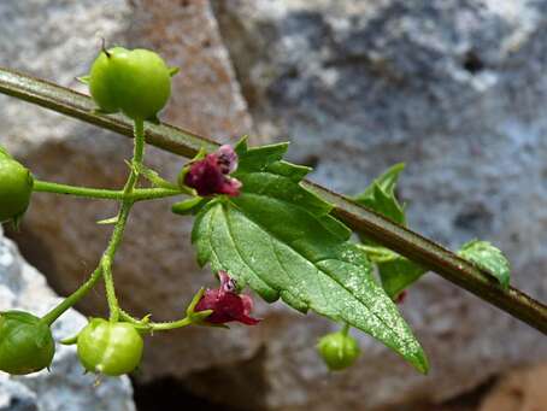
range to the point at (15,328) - 99 mm.
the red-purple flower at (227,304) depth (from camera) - 104 mm.
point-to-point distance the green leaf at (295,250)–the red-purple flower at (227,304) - 7 mm.
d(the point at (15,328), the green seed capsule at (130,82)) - 20 mm.
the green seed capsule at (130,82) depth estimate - 95 mm.
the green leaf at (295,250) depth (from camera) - 102 mm.
